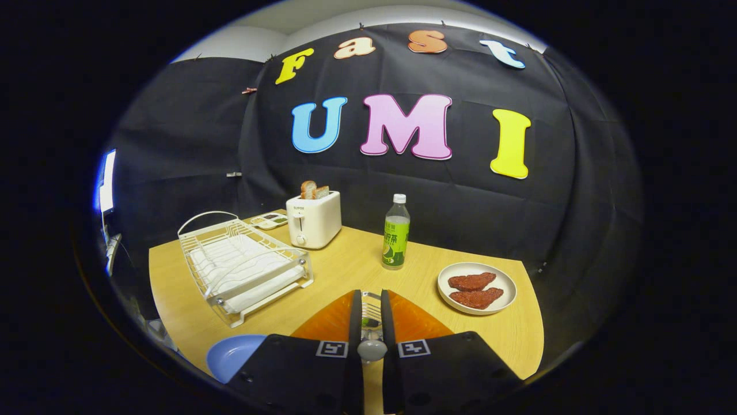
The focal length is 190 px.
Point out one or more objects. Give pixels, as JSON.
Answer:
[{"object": "silvery spoon", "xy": [372, 346]}]

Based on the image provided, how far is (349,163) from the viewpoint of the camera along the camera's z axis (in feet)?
2.37

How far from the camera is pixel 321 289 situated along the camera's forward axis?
0.37 metres

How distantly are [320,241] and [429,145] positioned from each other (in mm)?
510

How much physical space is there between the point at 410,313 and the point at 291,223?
0.49 meters

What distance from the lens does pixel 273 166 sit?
0.89 meters

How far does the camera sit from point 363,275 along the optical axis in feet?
1.41

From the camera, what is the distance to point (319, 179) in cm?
79.6

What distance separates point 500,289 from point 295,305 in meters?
0.43

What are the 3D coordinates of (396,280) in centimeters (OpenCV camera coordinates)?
(5.3, 17.3, 41.2)

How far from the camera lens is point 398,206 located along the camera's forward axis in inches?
16.64

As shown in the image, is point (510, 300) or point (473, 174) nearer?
point (510, 300)

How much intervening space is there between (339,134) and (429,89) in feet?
1.38

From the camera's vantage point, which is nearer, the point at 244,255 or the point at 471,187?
the point at 244,255

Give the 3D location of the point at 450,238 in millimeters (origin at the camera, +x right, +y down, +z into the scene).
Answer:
(288, 99, 661)

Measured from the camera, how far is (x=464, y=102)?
50.5 cm

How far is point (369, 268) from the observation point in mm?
463

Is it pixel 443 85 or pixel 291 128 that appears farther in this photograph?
pixel 291 128
